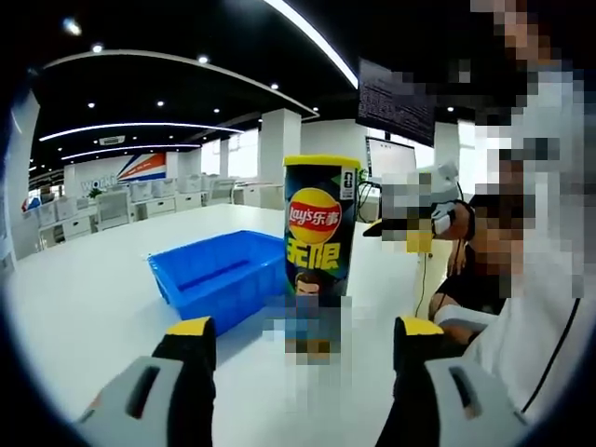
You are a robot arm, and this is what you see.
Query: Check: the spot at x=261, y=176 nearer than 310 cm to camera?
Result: No
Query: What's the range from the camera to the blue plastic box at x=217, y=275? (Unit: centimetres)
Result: 35.5 cm
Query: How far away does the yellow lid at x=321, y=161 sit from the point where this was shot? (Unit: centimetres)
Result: 14.1 cm
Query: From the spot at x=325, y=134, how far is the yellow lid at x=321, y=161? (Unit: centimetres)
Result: 507.9 cm
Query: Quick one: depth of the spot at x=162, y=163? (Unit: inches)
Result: 207.8 in
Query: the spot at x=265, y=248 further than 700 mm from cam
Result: No
